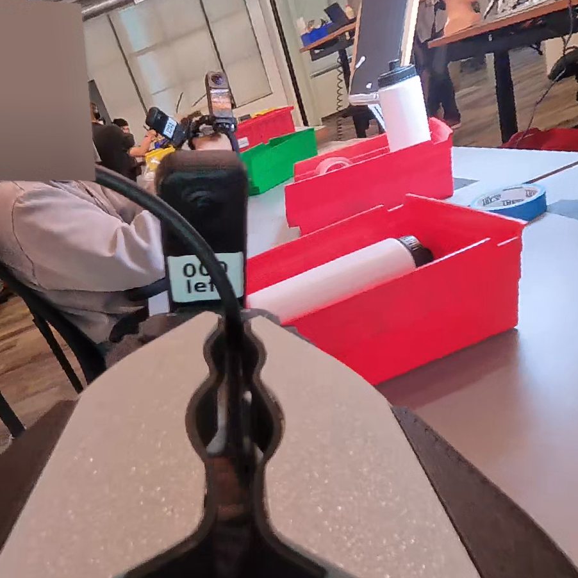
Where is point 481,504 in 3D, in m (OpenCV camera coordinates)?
(0.028, 0.033, 0.077)

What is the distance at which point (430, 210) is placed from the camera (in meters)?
0.62

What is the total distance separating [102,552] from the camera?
0.205ft

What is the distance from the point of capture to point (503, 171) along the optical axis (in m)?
0.98

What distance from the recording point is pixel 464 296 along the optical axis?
479 millimetres

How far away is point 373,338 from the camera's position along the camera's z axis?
46.2cm

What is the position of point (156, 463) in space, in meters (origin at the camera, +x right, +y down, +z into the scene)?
(-0.021, 0.028, 0.078)

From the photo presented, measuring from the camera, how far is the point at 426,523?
0.07 meters

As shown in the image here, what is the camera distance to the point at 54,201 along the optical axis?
98.1 cm

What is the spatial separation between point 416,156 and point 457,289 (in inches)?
19.10

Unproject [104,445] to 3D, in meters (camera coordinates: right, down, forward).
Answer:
(-0.031, 0.026, 0.081)

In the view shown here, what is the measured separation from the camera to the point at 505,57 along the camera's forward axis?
3.25m

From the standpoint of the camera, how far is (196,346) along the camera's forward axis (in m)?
0.11
